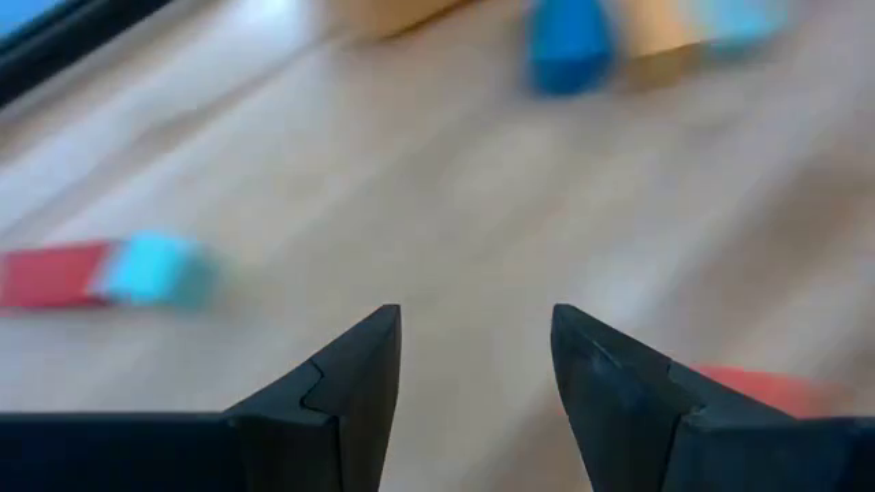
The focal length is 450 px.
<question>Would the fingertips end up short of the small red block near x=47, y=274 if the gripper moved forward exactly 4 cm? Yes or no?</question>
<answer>Yes.</answer>
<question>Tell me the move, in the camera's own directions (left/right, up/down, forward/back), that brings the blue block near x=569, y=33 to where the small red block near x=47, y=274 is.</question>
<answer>Left: 25.4 cm, down: 11.7 cm, back: 0.2 cm.</answer>
